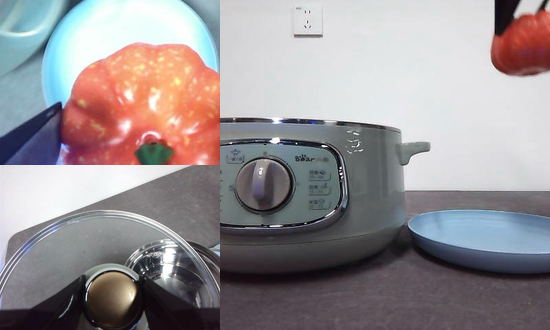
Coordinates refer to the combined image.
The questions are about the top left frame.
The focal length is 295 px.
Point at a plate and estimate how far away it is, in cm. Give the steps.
Position in the image: (130, 37)
Opposite edges: (44, 54), (203, 22)
Size in pixels = sqrt((203 - 44)^2 + (54 - 22)^2) = 162 px
Real size ≈ 18.8 cm
Distance = focal length * real size / size in pixels = 295 * 18.8 / 162 = 34.2 cm
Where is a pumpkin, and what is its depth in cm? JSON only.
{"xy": [150, 119], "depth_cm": 11.5}
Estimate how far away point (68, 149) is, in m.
0.12
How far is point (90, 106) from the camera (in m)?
0.12
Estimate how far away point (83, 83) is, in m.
0.12
